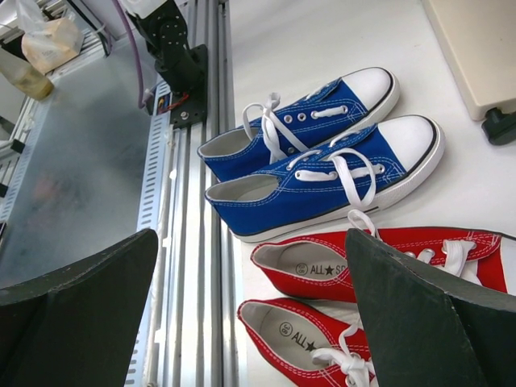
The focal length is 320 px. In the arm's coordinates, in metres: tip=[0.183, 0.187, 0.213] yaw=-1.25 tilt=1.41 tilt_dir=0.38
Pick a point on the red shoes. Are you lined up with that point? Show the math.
Red shoes: at (322, 289)
Going straight down, the gripper lands at: (325, 308)
Offset right in the picture ≈ 0.007 m
Offset up in the picture ≈ 0.008 m
Picture right, in the arm's axes = (cos(yaw), sin(yaw)) = (cos(-1.25), sin(-1.25)) = (0.315, -0.949)
Picture up, in the arm's axes = (-sin(yaw), cos(yaw)) = (0.949, 0.315)
Move = offset right × picture right + offset up × picture up = 0.007 × (0.315, -0.949) + 0.008 × (0.949, 0.315) = (0.010, -0.004) m
Goal = tip + move = (0.183, 0.187) + (0.010, -0.004) = (0.193, 0.183) m
Length of the move = √(0.010² + (-0.004)²) = 0.011 m
Lined up (within 0.02 m)? 0.011 < 0.02, so yes
